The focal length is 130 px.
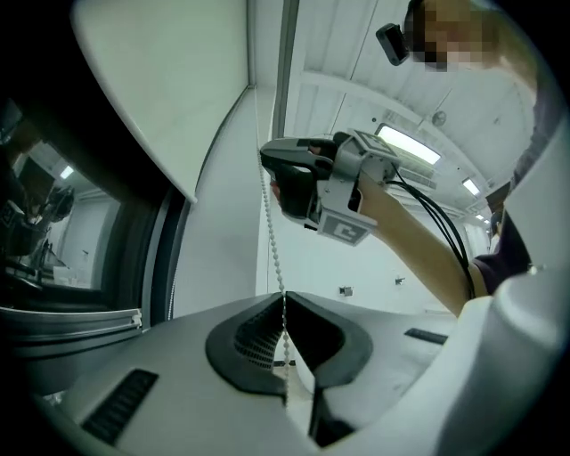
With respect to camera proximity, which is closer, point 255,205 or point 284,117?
point 255,205

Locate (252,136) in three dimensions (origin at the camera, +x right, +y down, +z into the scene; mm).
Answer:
(-135, -391, 501)

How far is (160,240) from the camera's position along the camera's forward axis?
29.2cm

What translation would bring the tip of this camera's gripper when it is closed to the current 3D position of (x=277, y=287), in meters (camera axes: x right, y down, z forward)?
(-0.096, 0.716, 1.548)

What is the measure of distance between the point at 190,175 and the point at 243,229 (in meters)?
0.229

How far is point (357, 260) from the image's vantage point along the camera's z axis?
1924mm

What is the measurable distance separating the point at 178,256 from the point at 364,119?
2.033 m

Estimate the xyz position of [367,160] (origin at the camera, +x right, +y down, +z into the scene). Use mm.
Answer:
(100, -81, 137)

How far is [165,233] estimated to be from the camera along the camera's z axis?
30.1 centimetres

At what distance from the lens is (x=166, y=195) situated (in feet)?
0.987

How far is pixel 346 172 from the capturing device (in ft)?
0.425

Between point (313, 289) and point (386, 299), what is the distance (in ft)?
4.330

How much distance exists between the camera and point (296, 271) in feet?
5.923

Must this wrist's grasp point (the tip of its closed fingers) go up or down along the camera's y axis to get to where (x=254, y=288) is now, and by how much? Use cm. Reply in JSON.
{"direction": "down", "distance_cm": 9.6}

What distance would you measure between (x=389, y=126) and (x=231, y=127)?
151.2 cm

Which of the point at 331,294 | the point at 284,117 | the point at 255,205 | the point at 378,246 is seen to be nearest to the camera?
the point at 255,205

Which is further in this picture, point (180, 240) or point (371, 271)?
point (371, 271)

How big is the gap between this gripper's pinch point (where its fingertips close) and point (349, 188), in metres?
0.113

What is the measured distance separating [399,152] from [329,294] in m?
2.338

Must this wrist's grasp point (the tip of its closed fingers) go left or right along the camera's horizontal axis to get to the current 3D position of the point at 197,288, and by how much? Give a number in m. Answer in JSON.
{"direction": "left", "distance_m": 0.238}

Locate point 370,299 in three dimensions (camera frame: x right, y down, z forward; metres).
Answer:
(1.330, 1.113, 1.732)

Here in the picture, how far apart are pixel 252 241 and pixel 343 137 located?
303mm

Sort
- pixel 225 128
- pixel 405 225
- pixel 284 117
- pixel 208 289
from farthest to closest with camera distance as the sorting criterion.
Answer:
pixel 284 117, pixel 225 128, pixel 208 289, pixel 405 225

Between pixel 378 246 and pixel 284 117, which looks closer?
pixel 284 117

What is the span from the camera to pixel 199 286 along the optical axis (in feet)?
0.999

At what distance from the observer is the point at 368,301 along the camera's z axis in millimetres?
1723

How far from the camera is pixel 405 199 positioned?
204.4 cm
